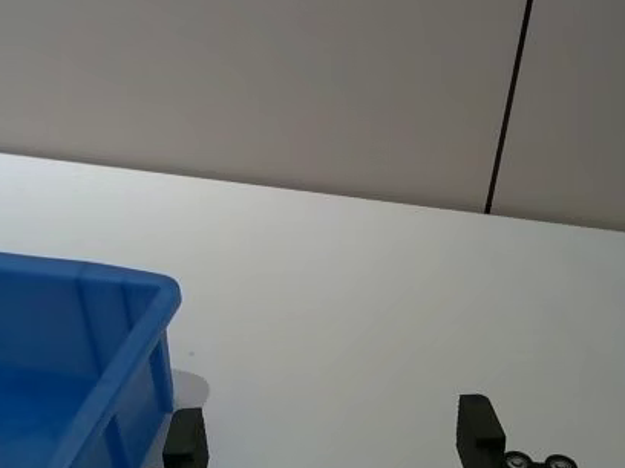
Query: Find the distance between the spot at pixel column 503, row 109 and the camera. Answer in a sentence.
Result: The spot at pixel column 503, row 109 lies at roughly 0.460 m from the camera.
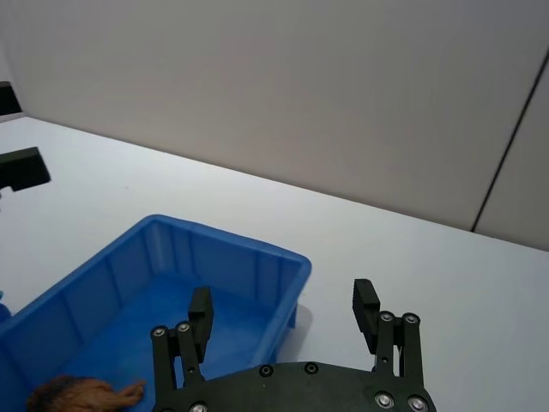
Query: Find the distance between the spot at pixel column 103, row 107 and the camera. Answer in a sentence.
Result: The spot at pixel column 103, row 107 lies at roughly 0.662 m from the camera.
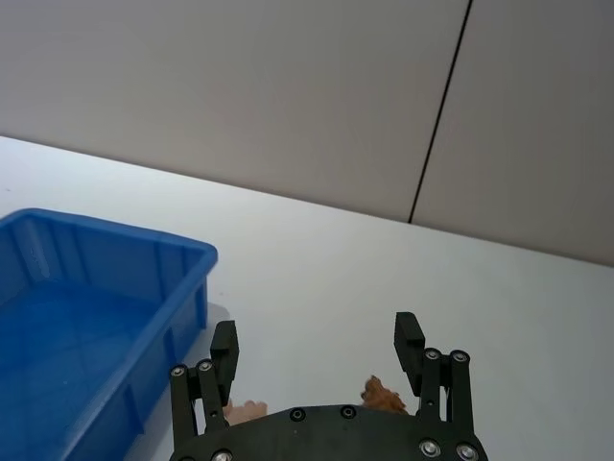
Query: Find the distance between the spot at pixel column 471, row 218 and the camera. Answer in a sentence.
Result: The spot at pixel column 471, row 218 lies at roughly 0.489 m from the camera.
